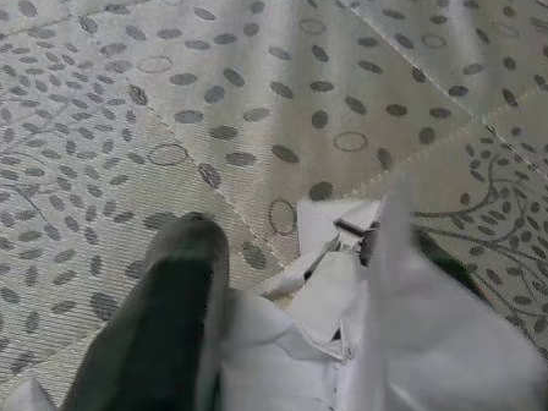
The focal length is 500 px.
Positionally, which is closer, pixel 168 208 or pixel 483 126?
pixel 168 208

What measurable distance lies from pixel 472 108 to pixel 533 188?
37mm

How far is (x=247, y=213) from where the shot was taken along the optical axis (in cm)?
14.0

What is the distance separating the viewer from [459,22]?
21.9cm

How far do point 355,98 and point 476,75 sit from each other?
58mm

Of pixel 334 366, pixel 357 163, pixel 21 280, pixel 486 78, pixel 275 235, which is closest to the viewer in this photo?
pixel 334 366

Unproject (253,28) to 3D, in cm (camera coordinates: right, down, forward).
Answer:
(-0.8, -6.5, 18.6)

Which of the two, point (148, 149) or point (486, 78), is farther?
point (486, 78)

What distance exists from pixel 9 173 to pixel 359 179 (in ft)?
0.329

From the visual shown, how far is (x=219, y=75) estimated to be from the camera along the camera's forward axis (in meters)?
0.168

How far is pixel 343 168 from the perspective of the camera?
157 mm

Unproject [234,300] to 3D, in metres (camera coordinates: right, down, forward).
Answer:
(-0.008, 0.019, 0.098)

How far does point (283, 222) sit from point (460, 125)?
82mm

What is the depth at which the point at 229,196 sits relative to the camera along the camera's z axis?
0.465ft

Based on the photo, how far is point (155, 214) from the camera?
13.3 cm

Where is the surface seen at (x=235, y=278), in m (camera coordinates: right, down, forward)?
(-0.010, 0.019, 0.127)

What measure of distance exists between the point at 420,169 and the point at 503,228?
3.1 centimetres

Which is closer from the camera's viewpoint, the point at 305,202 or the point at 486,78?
the point at 305,202

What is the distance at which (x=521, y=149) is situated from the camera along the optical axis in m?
0.181

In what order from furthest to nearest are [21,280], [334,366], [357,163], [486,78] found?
[486,78], [357,163], [21,280], [334,366]

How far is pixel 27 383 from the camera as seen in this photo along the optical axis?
4.08 inches

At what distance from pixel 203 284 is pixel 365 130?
10.8cm

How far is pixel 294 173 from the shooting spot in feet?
0.498
